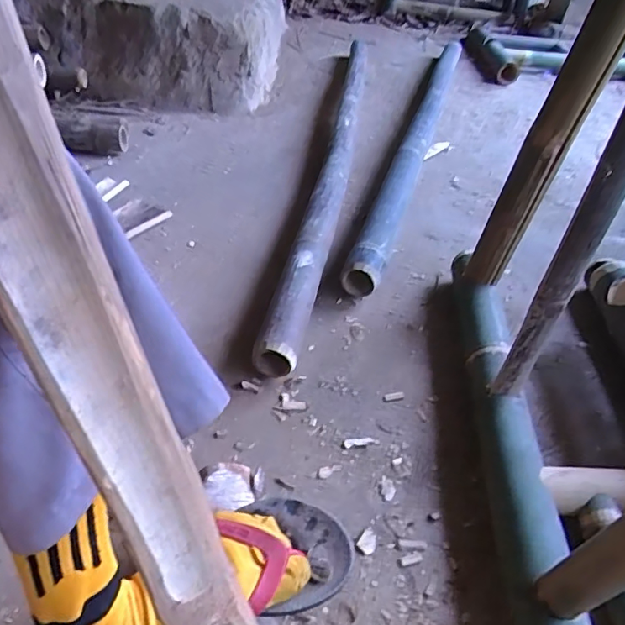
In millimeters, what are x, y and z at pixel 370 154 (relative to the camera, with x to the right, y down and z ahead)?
(137, -374, 1244)

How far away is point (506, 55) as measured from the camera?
1.45 metres

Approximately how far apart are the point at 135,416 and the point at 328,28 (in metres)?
1.93

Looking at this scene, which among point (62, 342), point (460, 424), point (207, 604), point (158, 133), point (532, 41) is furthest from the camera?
point (532, 41)

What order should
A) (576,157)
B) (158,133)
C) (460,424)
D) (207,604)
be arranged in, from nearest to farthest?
(207,604) → (460,424) → (576,157) → (158,133)

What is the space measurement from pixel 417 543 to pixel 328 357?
0.27 meters

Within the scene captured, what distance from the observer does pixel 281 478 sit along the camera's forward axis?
595mm

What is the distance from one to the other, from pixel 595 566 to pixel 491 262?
1.401 ft

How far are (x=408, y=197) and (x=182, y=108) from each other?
75.2 centimetres

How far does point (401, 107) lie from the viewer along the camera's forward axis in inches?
56.09

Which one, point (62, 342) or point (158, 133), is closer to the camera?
point (62, 342)

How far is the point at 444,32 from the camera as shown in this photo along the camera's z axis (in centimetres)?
166.4

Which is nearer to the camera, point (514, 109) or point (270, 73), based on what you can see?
point (514, 109)

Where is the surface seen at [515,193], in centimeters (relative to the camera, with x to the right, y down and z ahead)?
(26.3, -15.4, 67.9)

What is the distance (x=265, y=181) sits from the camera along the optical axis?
108.6 centimetres

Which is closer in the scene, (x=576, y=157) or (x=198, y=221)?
(x=198, y=221)

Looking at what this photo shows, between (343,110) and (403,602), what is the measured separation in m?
1.02

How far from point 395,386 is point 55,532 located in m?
0.47

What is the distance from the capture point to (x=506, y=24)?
1.53 metres

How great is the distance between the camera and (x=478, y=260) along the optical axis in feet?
2.52

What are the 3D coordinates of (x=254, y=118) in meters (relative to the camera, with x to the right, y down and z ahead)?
(-0.155, -0.516, 1.390)

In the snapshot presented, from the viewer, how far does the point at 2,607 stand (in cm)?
48.6

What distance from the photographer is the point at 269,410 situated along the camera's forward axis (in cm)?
67.3
